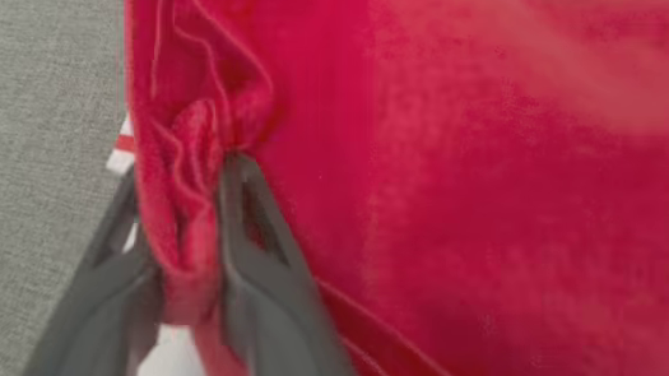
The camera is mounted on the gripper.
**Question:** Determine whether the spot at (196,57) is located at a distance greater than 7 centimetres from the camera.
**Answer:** Yes.

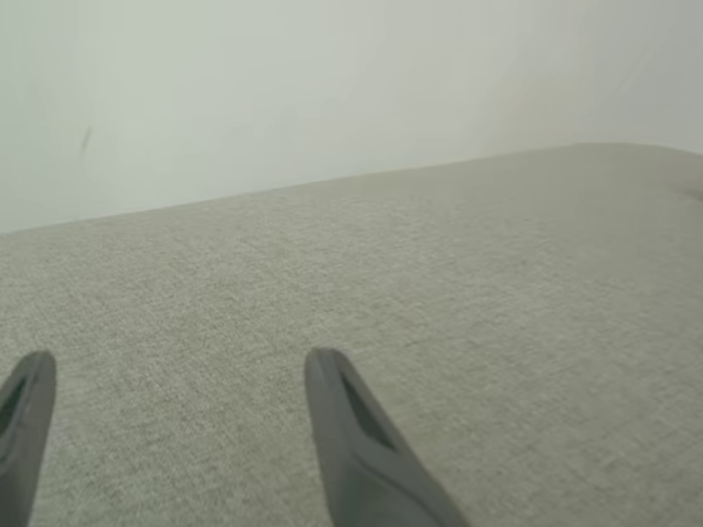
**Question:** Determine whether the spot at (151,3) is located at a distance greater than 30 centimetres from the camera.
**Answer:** Yes.

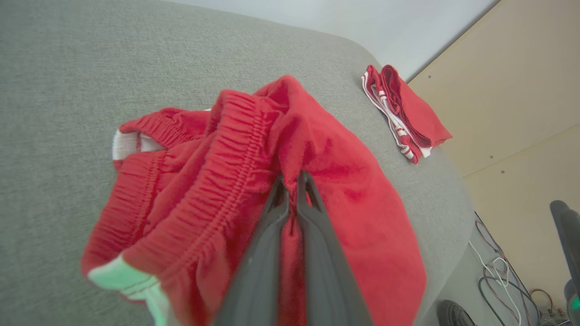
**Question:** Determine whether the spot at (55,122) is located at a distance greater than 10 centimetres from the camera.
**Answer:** Yes.

